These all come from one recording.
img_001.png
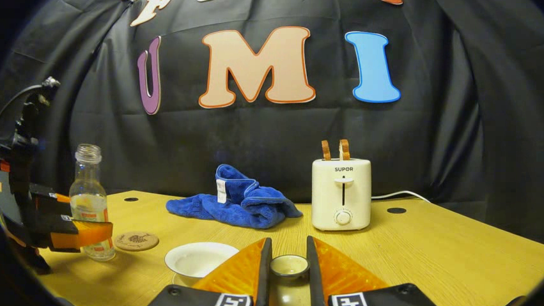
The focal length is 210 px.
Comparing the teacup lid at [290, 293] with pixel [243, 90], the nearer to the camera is the teacup lid at [290, 293].
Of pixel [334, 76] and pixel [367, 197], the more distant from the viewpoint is pixel [334, 76].
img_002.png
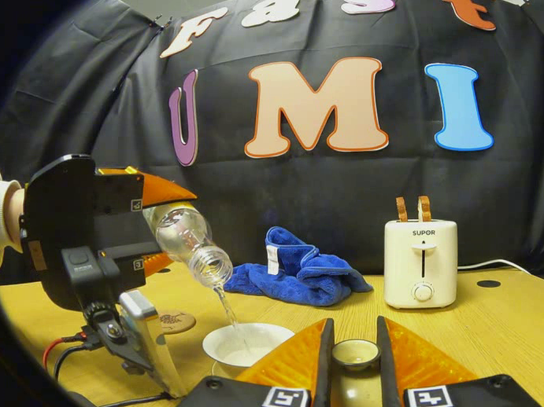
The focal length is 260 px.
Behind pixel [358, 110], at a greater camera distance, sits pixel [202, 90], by 18.1cm.
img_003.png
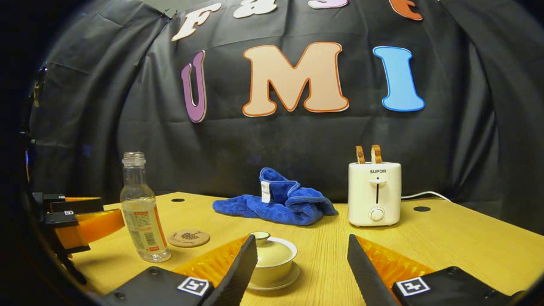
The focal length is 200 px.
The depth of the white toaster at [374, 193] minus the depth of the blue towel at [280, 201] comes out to -18.5cm.
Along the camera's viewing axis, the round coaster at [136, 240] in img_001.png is 29.9cm out.
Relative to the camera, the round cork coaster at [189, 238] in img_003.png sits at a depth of 34.0cm.
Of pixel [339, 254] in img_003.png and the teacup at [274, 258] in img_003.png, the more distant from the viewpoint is pixel [339, 254] in img_003.png.
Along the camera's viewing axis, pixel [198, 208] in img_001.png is 53.1cm out.
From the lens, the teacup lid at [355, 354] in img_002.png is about 10.0cm away.
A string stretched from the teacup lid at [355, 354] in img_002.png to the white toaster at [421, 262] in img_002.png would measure 29.4cm.
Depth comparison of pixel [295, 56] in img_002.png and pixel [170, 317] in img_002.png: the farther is pixel [295, 56] in img_002.png.
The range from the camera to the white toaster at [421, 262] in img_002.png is 32.6cm.
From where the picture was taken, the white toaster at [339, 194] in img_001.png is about 37.8cm away.
